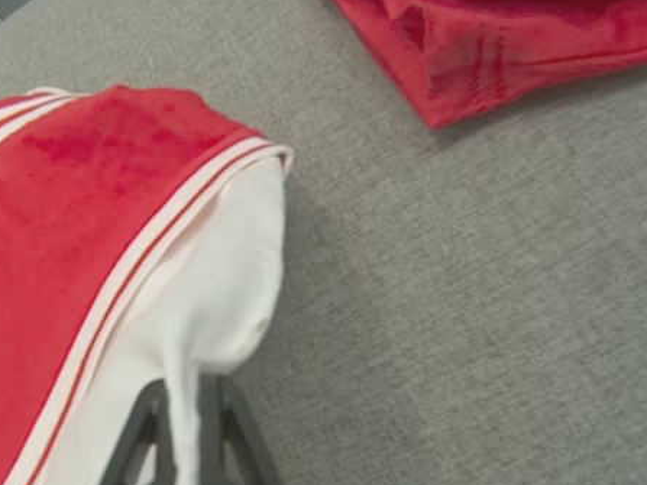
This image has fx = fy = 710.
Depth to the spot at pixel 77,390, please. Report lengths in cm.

Looks like 15.7 cm.

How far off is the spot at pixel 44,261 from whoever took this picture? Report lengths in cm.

18.4 cm from the camera.

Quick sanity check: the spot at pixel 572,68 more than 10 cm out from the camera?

yes

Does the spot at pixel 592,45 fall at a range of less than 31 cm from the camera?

yes

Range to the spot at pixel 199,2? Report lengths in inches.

The spot at pixel 199,2 sits about 11.0 in away.

